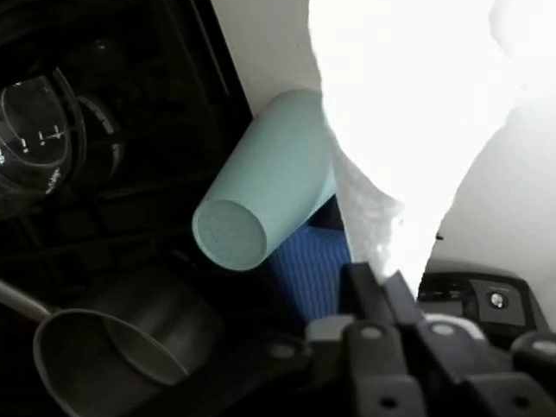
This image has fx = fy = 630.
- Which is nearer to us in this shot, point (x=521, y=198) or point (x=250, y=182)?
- point (x=250, y=182)
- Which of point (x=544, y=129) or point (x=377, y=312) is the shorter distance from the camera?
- point (x=377, y=312)
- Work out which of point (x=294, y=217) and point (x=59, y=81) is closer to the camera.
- point (x=294, y=217)
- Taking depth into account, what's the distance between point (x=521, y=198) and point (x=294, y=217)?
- 7.5 inches
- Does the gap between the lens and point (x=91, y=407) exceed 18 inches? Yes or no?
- yes
